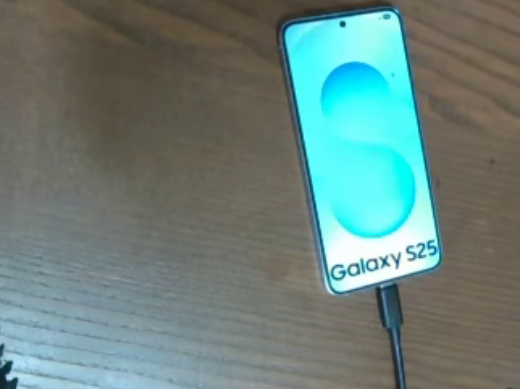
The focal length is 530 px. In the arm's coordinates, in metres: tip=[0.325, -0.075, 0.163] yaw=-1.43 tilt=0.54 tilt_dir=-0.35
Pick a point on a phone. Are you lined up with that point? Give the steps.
Phone: at (341, 46)
Going straight down, the gripper lands at: (157, 251)
Error right in the picture ≈ 0.092 m
Error up in the picture ≈ 0.107 m
Picture right, in the arm's axes = (cos(yaw), sin(yaw)) = (cos(-1.43), sin(-1.43)) = (0.140, -0.990)
Picture up, in the arm's axes = (-sin(yaw), cos(yaw)) = (0.990, 0.140)
Move = error right × picture right + error up × picture up = 0.092 × (0.140, -0.990) + 0.107 × (0.990, 0.140) = (0.119, -0.076) m
Goal = tip + move = (0.325, -0.075) + (0.119, -0.076) = (0.444, -0.151) m
Length of the move = √(0.119² + (-0.076)²) = 0.141 m
Lined up (within 0.02 m)? 0.141 ≥ 0.02, so no
